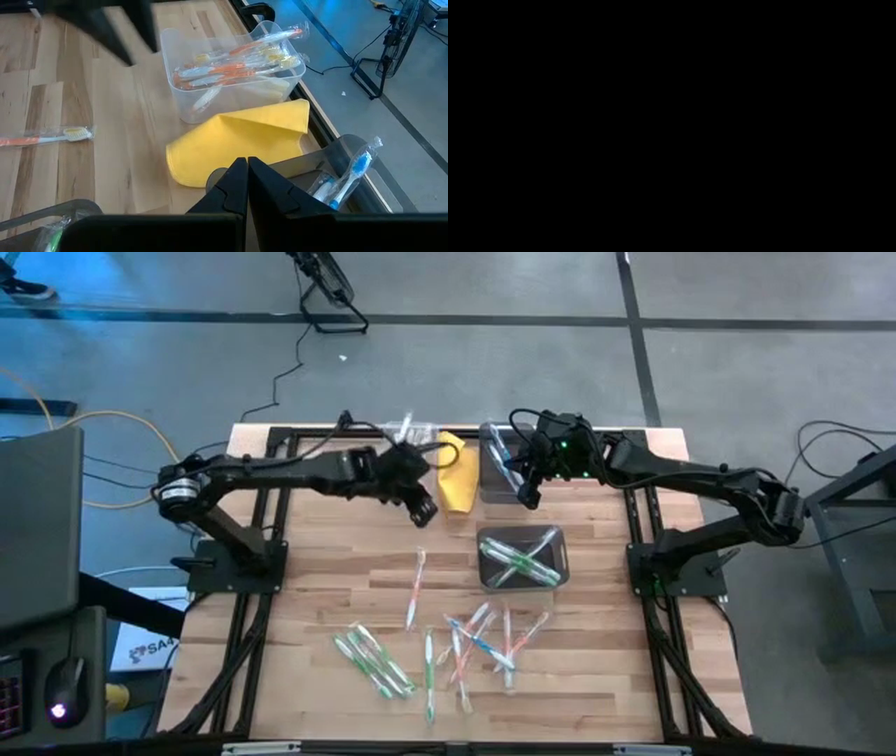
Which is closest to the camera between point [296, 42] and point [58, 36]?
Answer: point [58, 36]
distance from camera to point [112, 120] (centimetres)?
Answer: 33.9
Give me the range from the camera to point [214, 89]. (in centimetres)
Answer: 33.1
